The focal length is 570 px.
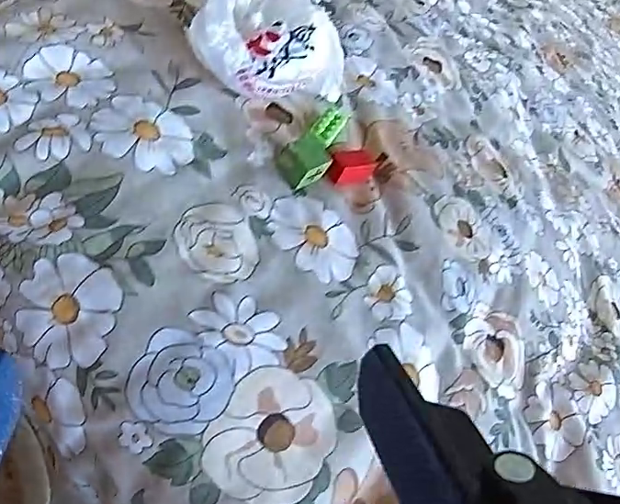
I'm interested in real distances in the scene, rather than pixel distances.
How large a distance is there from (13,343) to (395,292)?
0.291 metres

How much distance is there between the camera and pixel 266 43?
455 mm

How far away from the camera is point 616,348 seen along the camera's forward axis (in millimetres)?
587

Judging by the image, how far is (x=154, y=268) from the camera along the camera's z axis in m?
0.358

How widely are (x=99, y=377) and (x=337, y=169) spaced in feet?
0.880

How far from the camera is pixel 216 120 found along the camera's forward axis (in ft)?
1.516

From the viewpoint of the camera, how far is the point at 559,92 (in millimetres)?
891

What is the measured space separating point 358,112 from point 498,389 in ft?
1.001

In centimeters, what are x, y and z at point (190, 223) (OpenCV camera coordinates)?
(-8.3, -2.0, 38.7)

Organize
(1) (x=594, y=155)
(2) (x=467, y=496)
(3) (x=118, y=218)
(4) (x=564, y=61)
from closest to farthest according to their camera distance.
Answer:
(2) (x=467, y=496) < (3) (x=118, y=218) < (1) (x=594, y=155) < (4) (x=564, y=61)

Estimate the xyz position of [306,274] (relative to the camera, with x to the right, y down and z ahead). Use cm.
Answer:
(-0.3, 1.6, 41.6)

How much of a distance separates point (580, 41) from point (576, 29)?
65 mm

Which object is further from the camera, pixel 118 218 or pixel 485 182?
pixel 485 182

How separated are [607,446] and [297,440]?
0.368 m

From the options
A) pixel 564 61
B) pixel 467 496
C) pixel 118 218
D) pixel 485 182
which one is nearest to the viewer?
pixel 467 496

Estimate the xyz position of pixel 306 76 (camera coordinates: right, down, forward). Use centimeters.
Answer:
(0.0, -15.7, 49.2)

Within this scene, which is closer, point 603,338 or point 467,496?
point 467,496

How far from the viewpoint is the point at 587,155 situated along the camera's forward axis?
2.661 ft

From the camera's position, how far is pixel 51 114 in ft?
1.241

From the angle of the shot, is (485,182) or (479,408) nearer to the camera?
(479,408)

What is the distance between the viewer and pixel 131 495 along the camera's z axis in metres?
0.330

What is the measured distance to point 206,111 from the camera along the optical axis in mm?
460

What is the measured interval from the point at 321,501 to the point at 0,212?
29.5 centimetres
